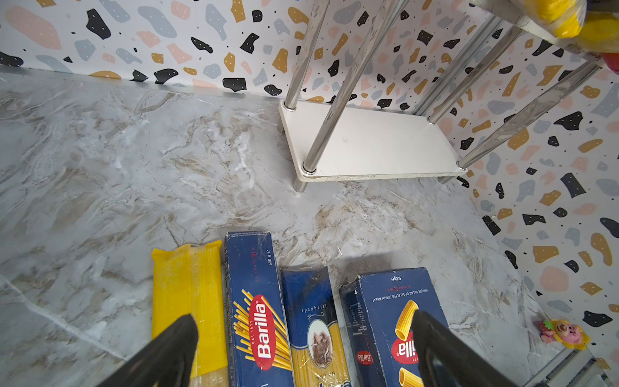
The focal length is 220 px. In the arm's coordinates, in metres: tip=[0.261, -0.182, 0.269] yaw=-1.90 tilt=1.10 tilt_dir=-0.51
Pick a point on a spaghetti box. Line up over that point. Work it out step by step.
Spaghetti box: at (259, 343)
Where the gripper would land: (245, 347)
Offset right in the picture ~ 0.015 m
Offset up in the picture ~ 0.004 m
Picture right, in the arm's axes = (cos(yaw), sin(yaw)) = (cos(-1.90), sin(-1.90)) = (-0.323, -0.946)
Picture up, in the arm's axes = (-sin(yaw), cos(yaw)) = (0.946, -0.323)
Move = offset right * picture right + offset up * picture up = 0.015 * (-0.323, -0.946) + 0.004 * (0.946, -0.323) = (-0.001, -0.015) m
Goal = tip + move = (0.261, -0.182) + (-0.001, -0.015) = (0.260, -0.197) m
Length of the move = sqrt((-0.001)**2 + (-0.015)**2) = 0.015 m
Lined up already (within 0.02 m)? 0.015 < 0.02, so yes
